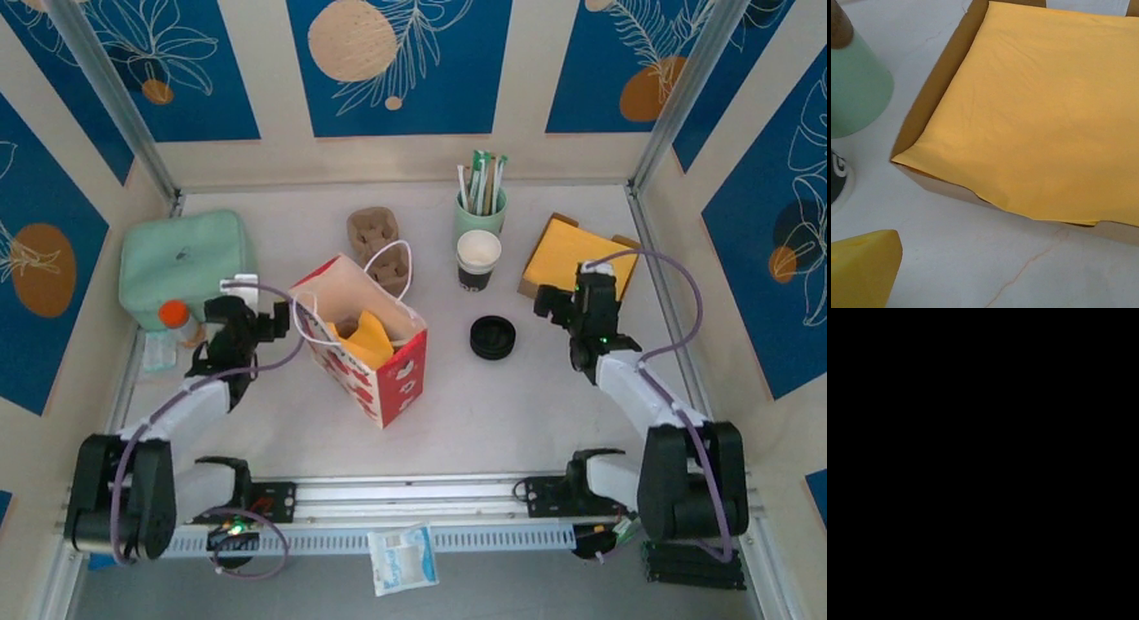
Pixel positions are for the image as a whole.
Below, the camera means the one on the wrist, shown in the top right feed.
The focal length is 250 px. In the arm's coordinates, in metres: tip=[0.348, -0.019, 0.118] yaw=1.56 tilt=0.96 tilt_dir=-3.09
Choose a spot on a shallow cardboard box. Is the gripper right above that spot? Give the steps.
Shallow cardboard box: pixel (928, 109)
Where the gripper would land: (1036, 265)
Gap right in the image: about -0.082 m
Gap up in the image: about 0.110 m
Image right, in the arm's axes = (cos(yaw), sin(yaw)) = (cos(1.56), sin(1.56)) = (0.011, 1.000)
Image up, in the arm's axes = (-sin(yaw), cos(yaw)) = (-1.000, 0.011)
Move = gap right * image right + gap up * image up = -0.082 * (0.011, 1.000) + 0.110 * (-1.000, 0.011) = (-0.111, -0.081) m
Target = tip + move = (0.348, -0.019) + (-0.111, -0.081) = (0.237, -0.100) m
Distance to move = sqrt((-0.111)^2 + (-0.081)^2) = 0.137 m
Lined up (within 0.02 m)? 0.137 >= 0.02, so no
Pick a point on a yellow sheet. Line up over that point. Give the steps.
Yellow sheet: pixel (1075, 109)
Where the gripper would land: (1036, 265)
Gap right in the image: about 0.033 m
Gap up in the image: about 0.107 m
Image right, in the arm's axes = (cos(yaw), sin(yaw)) = (cos(1.56), sin(1.56)) = (0.011, 1.000)
Image up, in the arm's axes = (-sin(yaw), cos(yaw)) = (-1.000, 0.011)
Move = gap right * image right + gap up * image up = 0.033 * (0.011, 1.000) + 0.107 * (-1.000, 0.011) = (-0.107, 0.034) m
Target = tip + move = (0.348, -0.019) + (-0.107, 0.034) = (0.241, 0.015) m
Distance to move = sqrt((-0.107)^2 + 0.034^2) = 0.112 m
Lined up before moving (within 0.02 m)? 0.112 >= 0.02, so no
